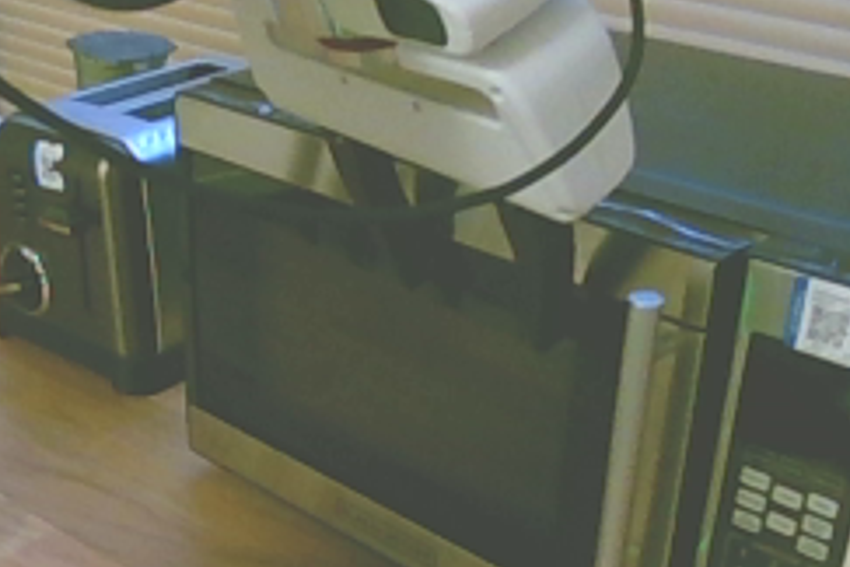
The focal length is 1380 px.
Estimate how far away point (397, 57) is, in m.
0.528
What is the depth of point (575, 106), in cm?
47.6
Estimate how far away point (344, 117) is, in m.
0.587
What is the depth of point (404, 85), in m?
0.533
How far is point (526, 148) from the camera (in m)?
0.496
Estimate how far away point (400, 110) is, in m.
0.547
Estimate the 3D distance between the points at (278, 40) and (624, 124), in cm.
17.0
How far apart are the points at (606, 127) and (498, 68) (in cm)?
5.0
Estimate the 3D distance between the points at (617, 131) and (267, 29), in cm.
17.4
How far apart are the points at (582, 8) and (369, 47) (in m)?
0.083
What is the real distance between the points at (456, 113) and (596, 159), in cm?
5.8
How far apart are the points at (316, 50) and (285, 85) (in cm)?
4.0
